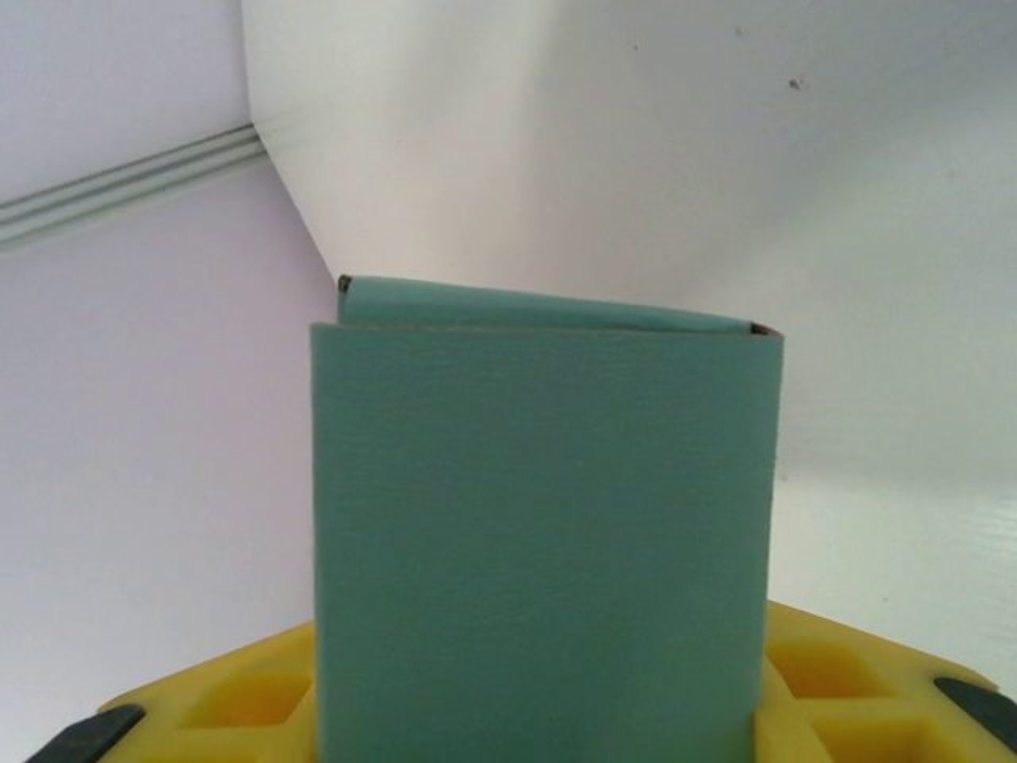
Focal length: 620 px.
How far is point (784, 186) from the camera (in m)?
0.16
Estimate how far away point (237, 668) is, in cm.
6.9
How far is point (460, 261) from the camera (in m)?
0.38
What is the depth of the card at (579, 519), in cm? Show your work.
Physical size ≈ 4.3 cm
Edge pixels: (315, 519), (769, 519)
Size in the image = 769 − 315 = 454 px
Distance = focal length × physical size ÷ size in the image = 620 × 4.3 ÷ 454 = 5.9 cm
